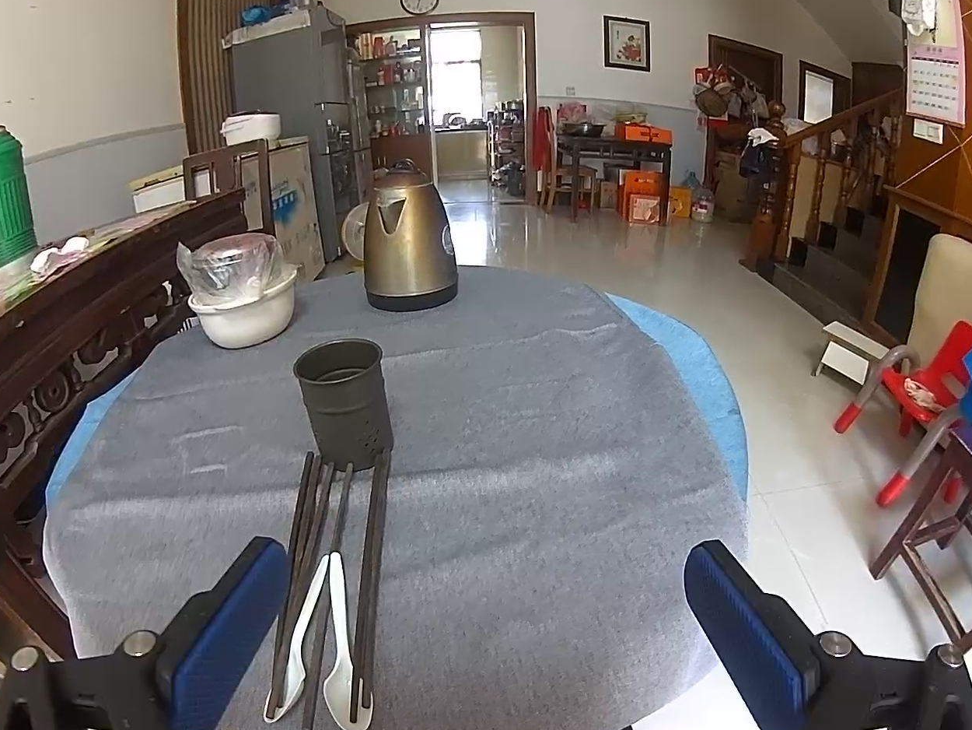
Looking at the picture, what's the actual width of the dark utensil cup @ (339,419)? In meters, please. 0.071
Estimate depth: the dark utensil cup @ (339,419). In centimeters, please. 39.4
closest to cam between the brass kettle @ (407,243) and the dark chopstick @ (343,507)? dark chopstick
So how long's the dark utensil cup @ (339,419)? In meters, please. 0.114
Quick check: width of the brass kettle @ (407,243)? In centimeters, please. 13.7
